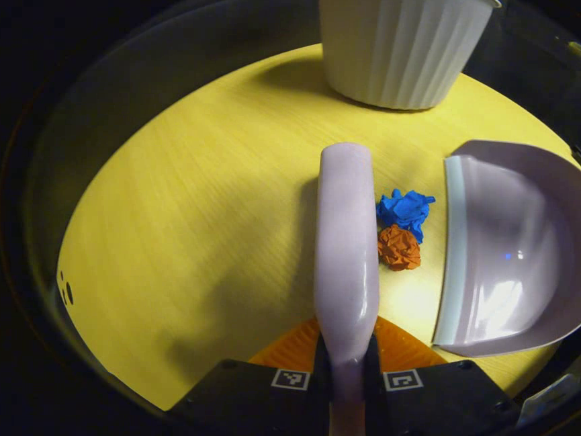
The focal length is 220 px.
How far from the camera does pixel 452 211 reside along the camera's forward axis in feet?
0.47

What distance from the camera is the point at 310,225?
16.5 centimetres

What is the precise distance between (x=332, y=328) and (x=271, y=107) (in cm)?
25.5

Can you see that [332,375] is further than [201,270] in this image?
No

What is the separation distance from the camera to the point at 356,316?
90 mm

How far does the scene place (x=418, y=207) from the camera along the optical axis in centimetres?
13.5

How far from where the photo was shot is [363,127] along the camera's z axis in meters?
0.20

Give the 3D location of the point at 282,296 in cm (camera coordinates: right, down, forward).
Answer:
(-0.8, 6.4, 14.7)

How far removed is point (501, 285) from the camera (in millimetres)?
107

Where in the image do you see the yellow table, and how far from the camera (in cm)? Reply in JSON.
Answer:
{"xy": [197, 230], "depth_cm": 17.9}

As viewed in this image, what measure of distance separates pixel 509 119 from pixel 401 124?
0.23 meters

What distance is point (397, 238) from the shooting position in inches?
5.21

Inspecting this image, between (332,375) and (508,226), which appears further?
(508,226)

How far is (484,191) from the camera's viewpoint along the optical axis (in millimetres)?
141

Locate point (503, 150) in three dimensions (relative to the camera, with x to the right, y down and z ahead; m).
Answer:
(0.207, -0.083, 0.125)

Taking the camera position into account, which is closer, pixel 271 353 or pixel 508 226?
pixel 271 353

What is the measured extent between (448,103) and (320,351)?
350 mm

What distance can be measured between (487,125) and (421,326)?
0.30 meters
